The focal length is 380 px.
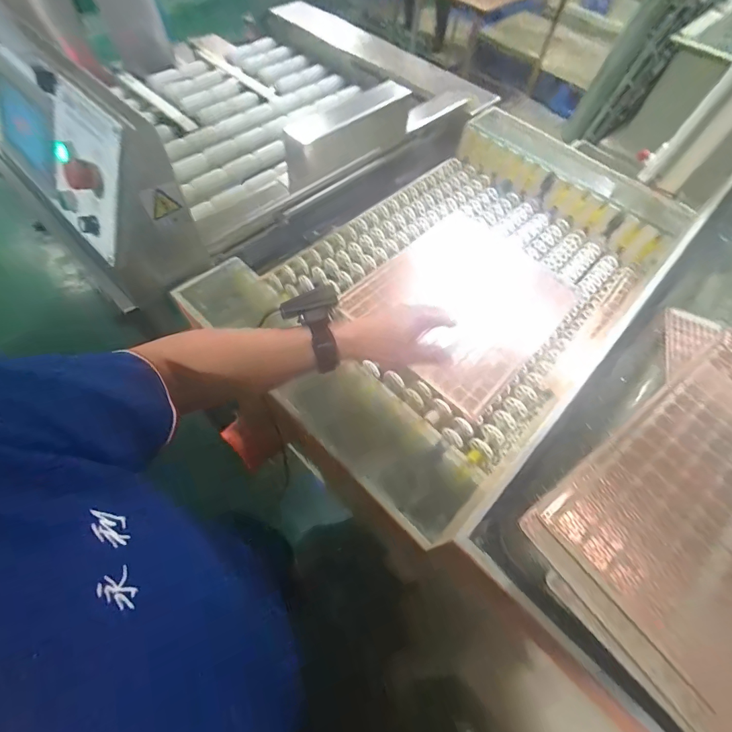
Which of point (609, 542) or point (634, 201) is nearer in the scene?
point (609, 542)

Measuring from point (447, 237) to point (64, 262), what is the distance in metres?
1.906

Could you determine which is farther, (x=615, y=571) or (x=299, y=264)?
(x=299, y=264)

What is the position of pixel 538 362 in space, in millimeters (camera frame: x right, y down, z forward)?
(314, -5, 685)

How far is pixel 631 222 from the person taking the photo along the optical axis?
81.9 centimetres

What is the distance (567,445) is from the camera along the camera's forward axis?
41.3 cm

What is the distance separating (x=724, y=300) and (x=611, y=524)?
0.675 m

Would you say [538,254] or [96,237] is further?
[538,254]

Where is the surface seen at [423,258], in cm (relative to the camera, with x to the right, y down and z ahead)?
(11.8, -22.1, 77.2)

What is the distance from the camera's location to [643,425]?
38.4 cm

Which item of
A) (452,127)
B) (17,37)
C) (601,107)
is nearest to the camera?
(17,37)

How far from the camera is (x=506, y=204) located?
900mm

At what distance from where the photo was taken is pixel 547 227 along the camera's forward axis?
2.835 ft

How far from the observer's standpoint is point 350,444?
53.0 cm

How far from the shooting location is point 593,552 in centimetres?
29.5

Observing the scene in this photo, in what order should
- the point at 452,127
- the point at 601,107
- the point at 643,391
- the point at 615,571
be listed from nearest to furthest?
the point at 615,571 → the point at 643,391 → the point at 452,127 → the point at 601,107

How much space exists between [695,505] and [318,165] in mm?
1014

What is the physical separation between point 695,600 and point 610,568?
0.219 feet

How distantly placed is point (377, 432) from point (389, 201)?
60.1 cm

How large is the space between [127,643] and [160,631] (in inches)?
1.52

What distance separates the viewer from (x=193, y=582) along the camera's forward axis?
0.575 metres

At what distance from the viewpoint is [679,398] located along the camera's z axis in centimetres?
41.2

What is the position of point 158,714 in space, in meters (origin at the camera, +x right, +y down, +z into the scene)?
(-0.271, 0.456, 0.494)
